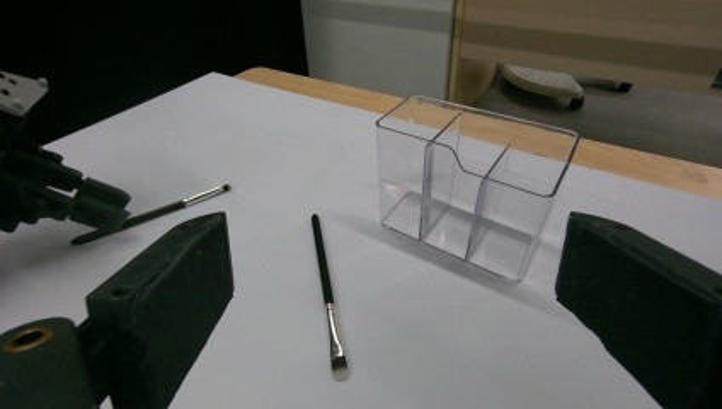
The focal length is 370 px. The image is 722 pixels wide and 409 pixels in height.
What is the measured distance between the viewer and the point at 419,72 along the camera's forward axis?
1566 millimetres

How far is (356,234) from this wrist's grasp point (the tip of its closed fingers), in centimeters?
21.6

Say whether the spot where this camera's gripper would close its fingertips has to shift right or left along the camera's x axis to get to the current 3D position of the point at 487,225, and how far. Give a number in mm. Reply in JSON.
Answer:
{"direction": "right", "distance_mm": 81}

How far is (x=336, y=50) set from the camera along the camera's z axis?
171.8cm

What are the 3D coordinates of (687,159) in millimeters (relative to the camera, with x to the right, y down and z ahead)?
(1225, -168, 1377)

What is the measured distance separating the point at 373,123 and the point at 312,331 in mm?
299

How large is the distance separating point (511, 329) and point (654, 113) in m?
1.91

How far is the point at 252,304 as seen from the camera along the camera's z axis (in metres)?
0.28

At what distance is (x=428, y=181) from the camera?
268 millimetres

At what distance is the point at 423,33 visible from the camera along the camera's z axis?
1.46 meters

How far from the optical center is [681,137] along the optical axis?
4.898 feet

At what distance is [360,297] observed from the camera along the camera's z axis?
10.89 inches

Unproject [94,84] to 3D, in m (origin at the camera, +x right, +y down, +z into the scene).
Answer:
(-0.859, -0.388, 1.188)

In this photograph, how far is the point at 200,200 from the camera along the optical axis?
378mm

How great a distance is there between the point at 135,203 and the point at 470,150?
0.33 metres

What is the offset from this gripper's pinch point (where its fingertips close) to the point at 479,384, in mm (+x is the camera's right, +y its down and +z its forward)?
(64, 103, 111)

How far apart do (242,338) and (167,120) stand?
39.2 cm

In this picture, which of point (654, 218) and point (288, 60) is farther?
point (288, 60)

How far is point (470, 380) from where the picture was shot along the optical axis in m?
0.23

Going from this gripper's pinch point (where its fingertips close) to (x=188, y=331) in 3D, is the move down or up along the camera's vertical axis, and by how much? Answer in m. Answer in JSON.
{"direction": "down", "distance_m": 0.019}

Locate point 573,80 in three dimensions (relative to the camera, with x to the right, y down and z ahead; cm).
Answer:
(99.4, -57.6, 171.7)

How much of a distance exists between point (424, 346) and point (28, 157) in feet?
1.14

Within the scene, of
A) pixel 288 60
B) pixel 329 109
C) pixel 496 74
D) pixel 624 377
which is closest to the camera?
pixel 624 377

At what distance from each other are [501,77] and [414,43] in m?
0.77

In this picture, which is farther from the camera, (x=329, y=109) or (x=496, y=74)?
(x=496, y=74)

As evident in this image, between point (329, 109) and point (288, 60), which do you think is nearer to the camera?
point (329, 109)

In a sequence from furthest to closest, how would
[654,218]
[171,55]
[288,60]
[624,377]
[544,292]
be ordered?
1. [288,60]
2. [171,55]
3. [654,218]
4. [544,292]
5. [624,377]
